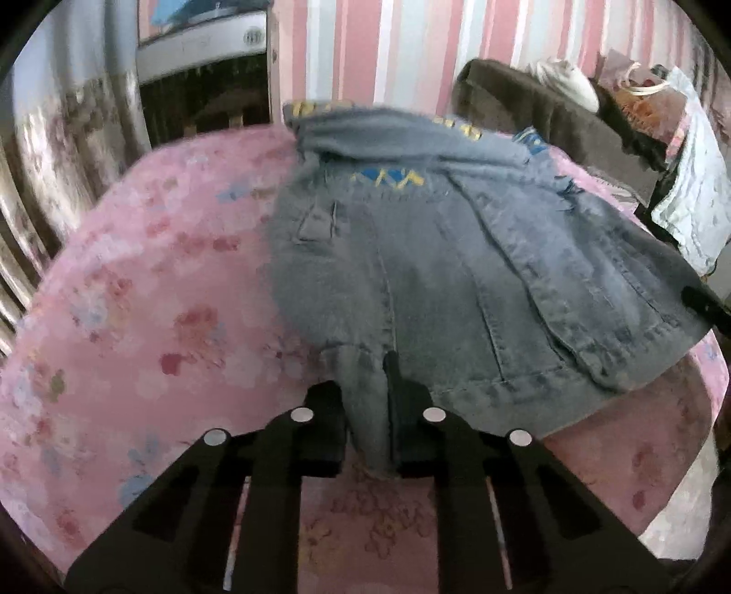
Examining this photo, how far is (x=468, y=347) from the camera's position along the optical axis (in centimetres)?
15.3

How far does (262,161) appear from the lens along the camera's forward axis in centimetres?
34.7

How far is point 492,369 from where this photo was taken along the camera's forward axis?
14.3 centimetres

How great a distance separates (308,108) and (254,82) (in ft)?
1.106

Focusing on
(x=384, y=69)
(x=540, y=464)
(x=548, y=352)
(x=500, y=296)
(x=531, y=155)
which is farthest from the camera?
(x=384, y=69)

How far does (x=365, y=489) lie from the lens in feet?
0.375

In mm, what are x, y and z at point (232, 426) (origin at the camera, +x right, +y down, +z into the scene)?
(-72, 72, 129)

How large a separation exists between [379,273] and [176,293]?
15.8 cm

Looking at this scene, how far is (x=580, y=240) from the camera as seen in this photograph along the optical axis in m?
0.241

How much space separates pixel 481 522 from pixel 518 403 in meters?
0.108

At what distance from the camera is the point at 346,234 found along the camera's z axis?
21.3 centimetres

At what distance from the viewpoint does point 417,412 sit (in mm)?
81

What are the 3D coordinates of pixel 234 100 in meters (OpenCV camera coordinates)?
(-0.331, -0.489, 0.535)

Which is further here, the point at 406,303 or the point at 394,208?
the point at 394,208

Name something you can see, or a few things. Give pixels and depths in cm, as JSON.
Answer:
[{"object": "jacket", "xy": [448, 274], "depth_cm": 19.2}]

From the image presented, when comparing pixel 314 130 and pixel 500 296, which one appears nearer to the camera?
pixel 500 296

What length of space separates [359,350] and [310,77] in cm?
100.1

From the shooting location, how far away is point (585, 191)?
0.314 m
